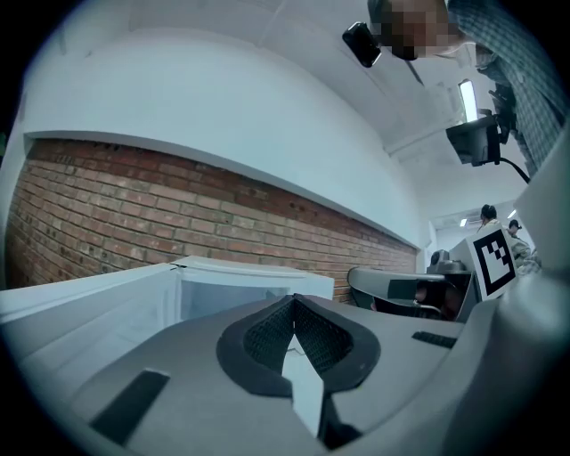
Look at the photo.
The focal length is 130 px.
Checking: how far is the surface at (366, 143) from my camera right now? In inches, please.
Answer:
50.5 in.
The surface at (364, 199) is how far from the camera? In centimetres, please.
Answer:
102.4 cm.
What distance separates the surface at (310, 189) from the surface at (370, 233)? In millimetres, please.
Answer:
897 mm.
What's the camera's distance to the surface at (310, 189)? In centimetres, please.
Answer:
73.6 cm.
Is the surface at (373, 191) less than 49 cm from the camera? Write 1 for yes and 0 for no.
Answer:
0
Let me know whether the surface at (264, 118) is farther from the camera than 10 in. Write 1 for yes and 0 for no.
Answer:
1
